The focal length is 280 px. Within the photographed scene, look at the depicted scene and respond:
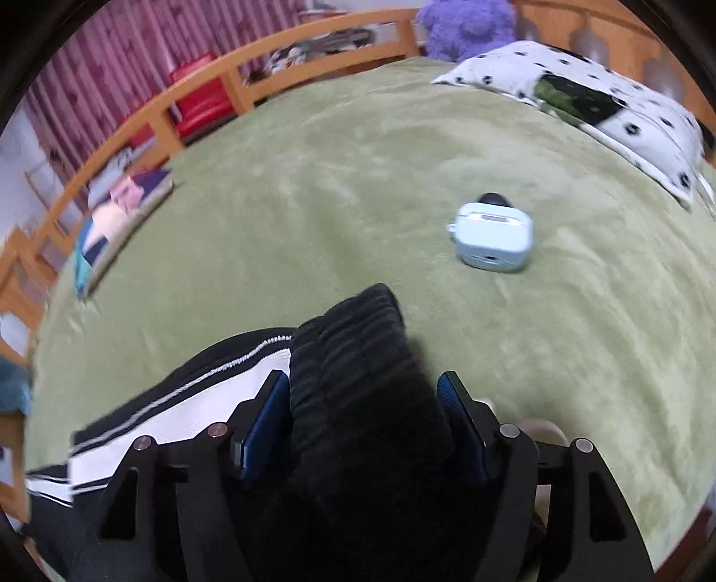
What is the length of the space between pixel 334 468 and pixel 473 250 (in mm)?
163

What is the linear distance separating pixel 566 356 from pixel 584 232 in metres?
0.126

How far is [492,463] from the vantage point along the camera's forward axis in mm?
63

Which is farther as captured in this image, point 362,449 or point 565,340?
point 565,340

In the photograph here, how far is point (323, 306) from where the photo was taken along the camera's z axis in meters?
0.204

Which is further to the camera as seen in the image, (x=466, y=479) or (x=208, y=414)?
(x=208, y=414)

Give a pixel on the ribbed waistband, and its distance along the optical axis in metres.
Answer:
(358,358), 0.103 metres

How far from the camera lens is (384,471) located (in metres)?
0.076

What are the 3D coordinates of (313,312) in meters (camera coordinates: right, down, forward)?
(-0.038, 0.006, 0.203)

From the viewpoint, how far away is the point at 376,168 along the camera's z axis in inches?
11.77

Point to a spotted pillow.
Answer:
(604, 108)

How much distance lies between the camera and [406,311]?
18.5 cm

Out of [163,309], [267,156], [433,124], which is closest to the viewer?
[163,309]

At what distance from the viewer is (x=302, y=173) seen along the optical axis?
0.339 meters

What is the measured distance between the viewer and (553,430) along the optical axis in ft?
0.371

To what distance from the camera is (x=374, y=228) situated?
23.7 cm

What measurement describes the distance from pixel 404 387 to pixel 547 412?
101 mm

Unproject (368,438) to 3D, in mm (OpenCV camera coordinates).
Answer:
(2, 44, 83)

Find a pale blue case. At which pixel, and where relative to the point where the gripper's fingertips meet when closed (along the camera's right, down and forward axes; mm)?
(492, 242), offset (89, -80, 46)

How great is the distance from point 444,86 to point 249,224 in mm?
583
